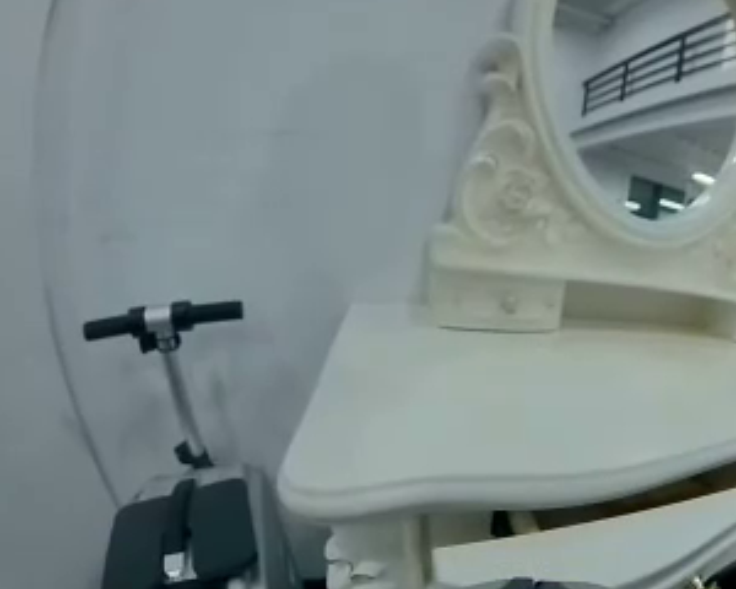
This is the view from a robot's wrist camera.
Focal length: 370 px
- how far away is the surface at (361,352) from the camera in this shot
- 42.0 centimetres or so.
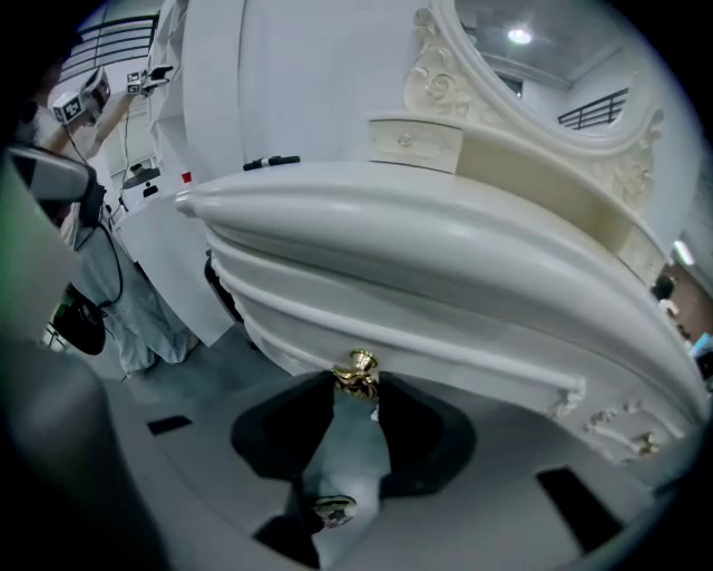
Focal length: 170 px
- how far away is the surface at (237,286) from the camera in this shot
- 9.7 centimetres or so.
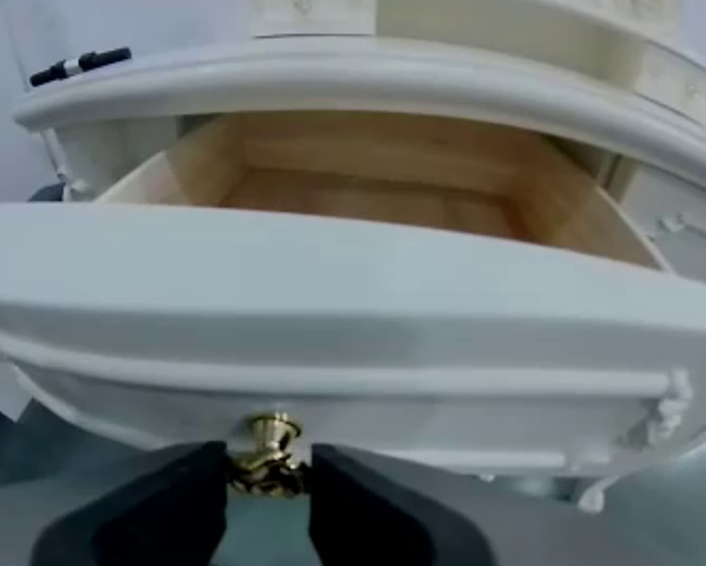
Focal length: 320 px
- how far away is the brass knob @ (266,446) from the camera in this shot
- 9.5 centimetres or so.
